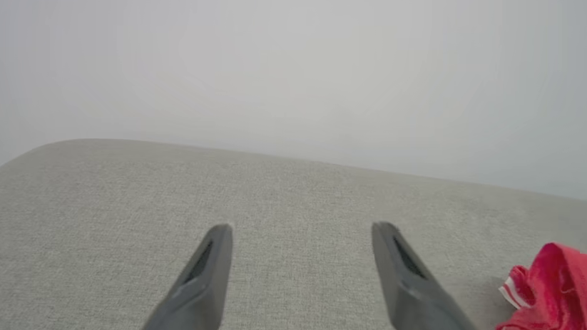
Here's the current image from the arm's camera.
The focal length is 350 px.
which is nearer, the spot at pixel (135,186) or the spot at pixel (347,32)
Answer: the spot at pixel (135,186)
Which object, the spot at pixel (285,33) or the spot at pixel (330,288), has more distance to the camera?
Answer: the spot at pixel (285,33)
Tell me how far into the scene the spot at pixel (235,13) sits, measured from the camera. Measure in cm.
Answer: approx. 57.2 centimetres
